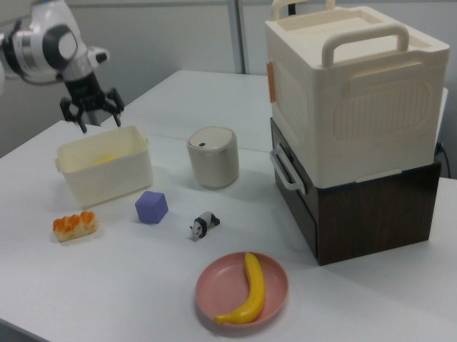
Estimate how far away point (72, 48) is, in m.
0.93
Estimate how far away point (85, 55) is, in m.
1.01
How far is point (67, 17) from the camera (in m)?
0.94
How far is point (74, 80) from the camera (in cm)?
104.4
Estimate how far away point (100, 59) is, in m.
1.05
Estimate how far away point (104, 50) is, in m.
1.05
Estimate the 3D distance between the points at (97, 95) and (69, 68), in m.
0.10
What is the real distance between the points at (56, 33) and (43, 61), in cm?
6.4
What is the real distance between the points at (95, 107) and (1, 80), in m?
0.39
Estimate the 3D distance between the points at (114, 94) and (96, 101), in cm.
5.0
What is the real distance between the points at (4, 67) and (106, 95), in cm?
24.9
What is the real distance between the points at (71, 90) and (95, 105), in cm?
6.9
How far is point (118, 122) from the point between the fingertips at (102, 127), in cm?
5.1
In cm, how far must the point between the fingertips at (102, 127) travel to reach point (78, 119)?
6.7
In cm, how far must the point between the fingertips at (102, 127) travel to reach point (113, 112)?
6.8
